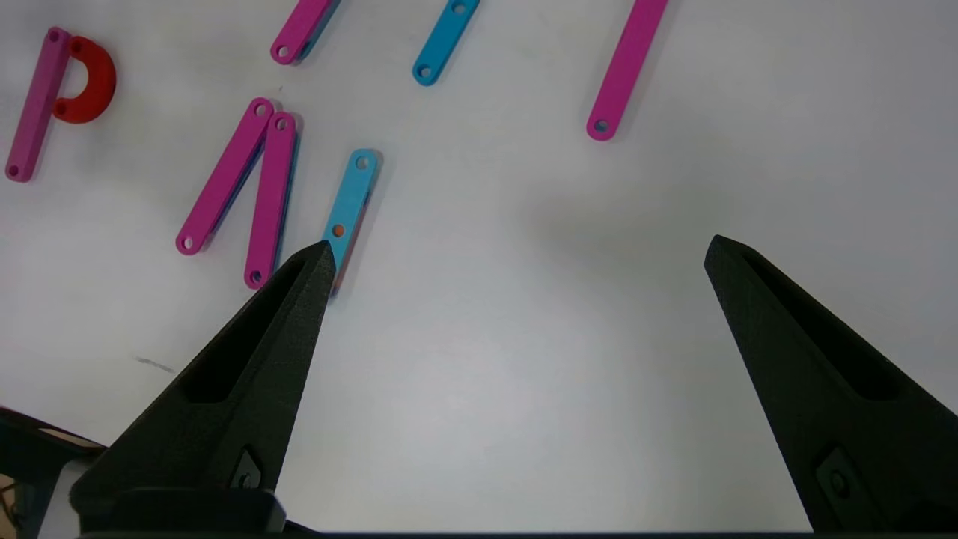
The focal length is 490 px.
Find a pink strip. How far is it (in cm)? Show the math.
Position in the image: (55, 55)
Edges: (16, 180), (62, 29)
Span in pixels = √((62 − 16)² + (180 − 29)²) = 158 px
Real span ≈ 12.5 cm
Depth = focal length × real span / span in pixels = 490 × 12.5 / 158 = 38.8 cm
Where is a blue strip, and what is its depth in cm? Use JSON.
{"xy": [430, 53], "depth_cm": 33.8}
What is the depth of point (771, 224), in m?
0.310
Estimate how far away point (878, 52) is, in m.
0.305
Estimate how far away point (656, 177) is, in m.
0.321
